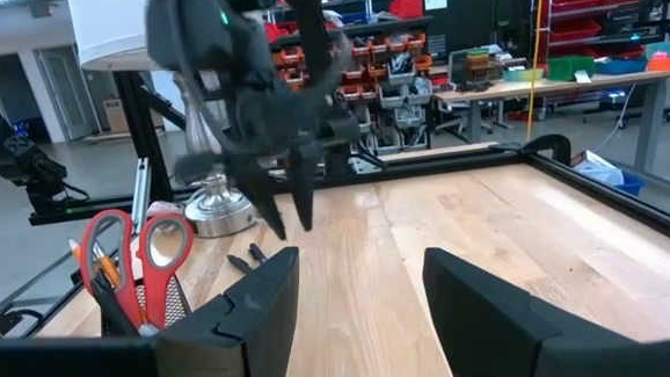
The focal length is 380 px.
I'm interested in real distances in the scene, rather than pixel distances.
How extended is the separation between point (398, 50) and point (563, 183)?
1.694 m

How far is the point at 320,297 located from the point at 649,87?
2848mm

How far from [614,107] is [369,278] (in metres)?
4.343

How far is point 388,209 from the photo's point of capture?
0.601 meters

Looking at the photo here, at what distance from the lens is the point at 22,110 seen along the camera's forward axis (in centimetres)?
482.7

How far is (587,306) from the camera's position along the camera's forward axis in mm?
339

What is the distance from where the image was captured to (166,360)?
3.5 centimetres

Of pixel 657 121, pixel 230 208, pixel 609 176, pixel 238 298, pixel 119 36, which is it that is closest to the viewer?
pixel 238 298

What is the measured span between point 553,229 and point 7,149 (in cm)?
87.0

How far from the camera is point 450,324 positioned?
88mm

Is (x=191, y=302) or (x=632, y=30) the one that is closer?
(x=191, y=302)

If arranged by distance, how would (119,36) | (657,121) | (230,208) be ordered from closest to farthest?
(119,36)
(230,208)
(657,121)

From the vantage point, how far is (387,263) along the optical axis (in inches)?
17.70

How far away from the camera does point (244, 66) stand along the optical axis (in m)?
0.318

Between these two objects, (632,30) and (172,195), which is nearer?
(172,195)

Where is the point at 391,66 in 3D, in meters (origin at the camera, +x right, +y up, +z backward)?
(0.317, 0.688, -2.152)

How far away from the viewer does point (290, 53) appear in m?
2.180

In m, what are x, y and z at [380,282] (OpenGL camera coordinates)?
(0.051, -0.104, -0.415)

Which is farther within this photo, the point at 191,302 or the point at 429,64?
the point at 429,64

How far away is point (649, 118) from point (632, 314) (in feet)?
9.070

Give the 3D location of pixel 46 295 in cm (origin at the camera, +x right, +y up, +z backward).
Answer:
(-172.6, -63.9, -217.0)

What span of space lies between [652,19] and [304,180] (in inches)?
178.96

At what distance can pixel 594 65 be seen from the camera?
2.163 meters
